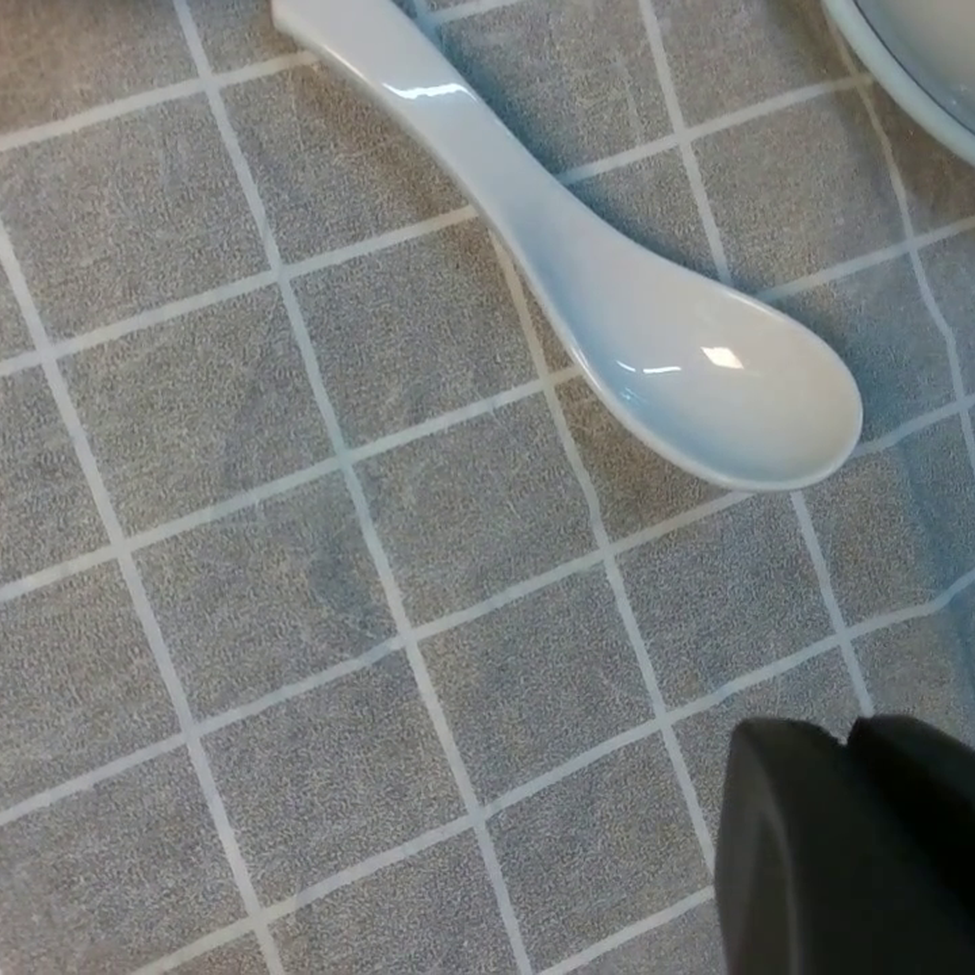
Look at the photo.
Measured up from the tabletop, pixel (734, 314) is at 0.6 inches.
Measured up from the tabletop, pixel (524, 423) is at 0.0 inches.
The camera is 9.5 inches above the tabletop.
